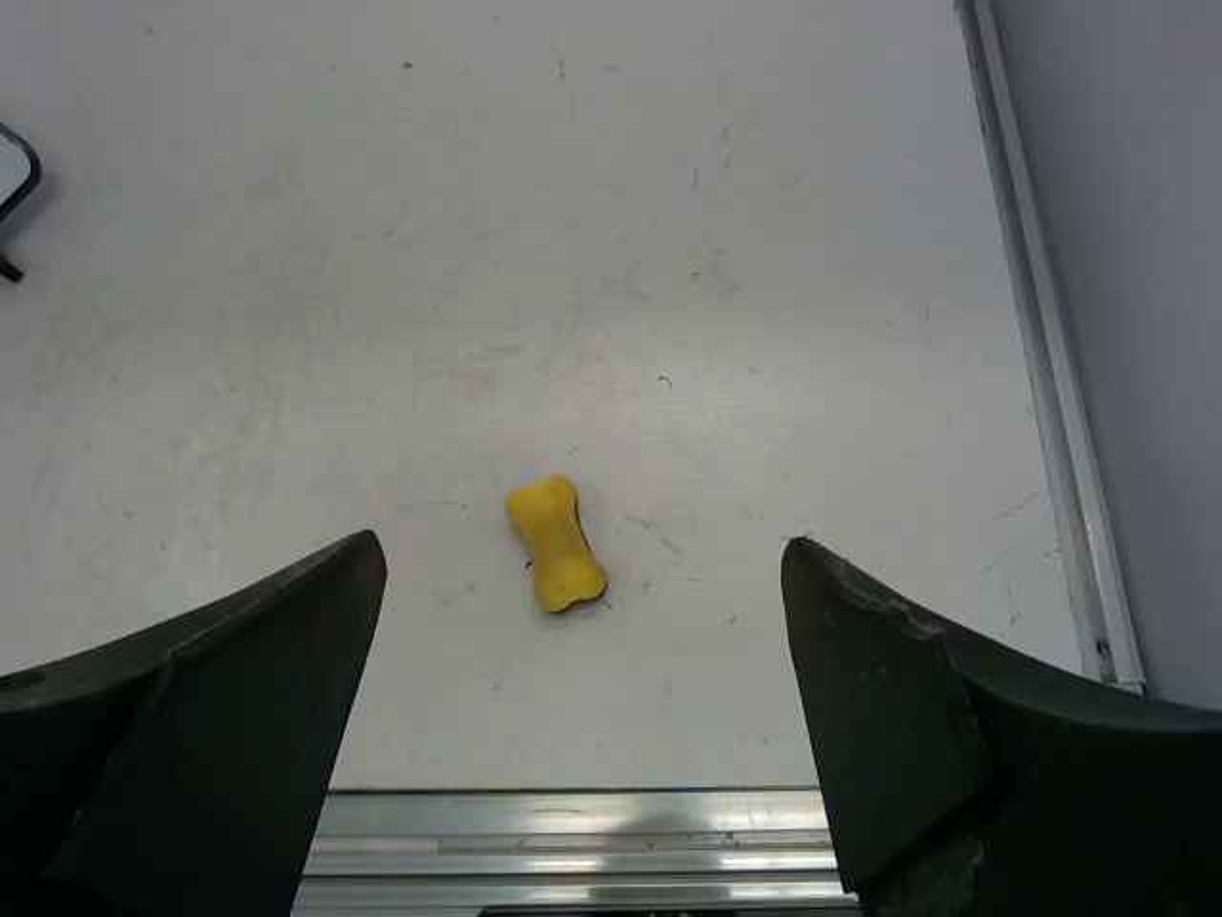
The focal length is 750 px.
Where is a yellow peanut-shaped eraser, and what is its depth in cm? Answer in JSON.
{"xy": [569, 574], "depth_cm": 40.2}
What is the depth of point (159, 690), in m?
0.077
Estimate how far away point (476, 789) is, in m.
0.397
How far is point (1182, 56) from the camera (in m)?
0.366
